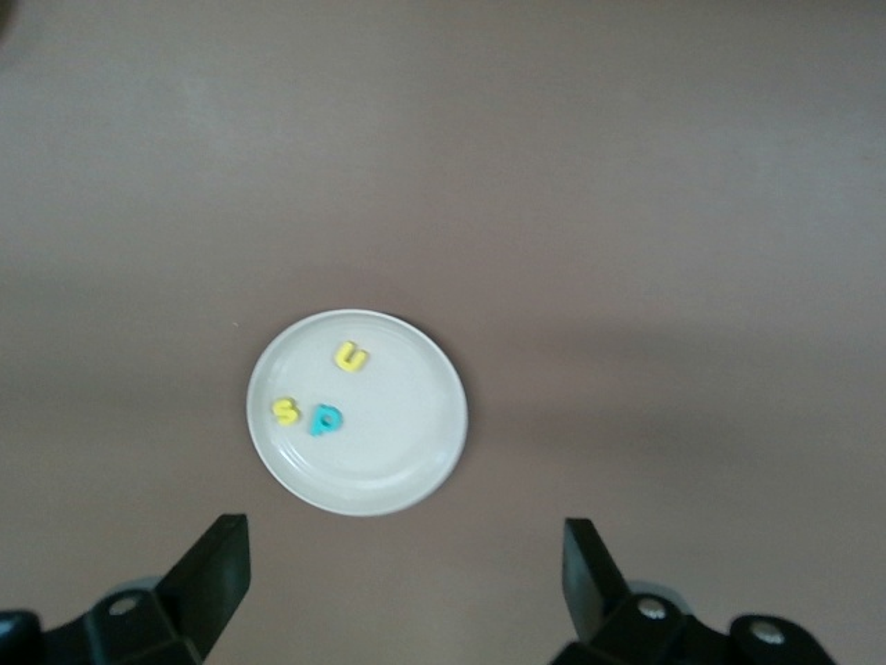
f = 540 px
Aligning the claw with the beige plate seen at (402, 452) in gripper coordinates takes 2.8 centimetres left and 9.3 centimetres down.
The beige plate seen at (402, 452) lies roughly 35.5 centimetres from the fingertips.
